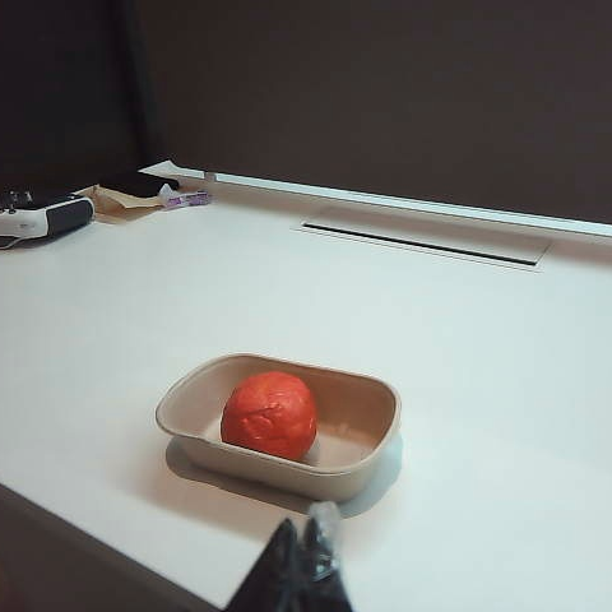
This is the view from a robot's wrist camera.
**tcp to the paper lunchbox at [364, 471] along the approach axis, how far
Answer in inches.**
8.6 in

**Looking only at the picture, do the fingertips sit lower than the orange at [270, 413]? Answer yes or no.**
yes

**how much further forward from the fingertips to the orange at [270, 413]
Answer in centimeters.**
25.1 cm

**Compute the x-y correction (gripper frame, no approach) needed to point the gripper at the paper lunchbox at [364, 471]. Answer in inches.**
right by 0.3 in, down by 8.8 in

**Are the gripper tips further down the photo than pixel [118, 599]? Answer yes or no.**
no

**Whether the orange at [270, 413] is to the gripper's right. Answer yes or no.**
no

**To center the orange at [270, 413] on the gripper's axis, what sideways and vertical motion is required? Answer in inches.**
left by 2.3 in, down by 8.0 in

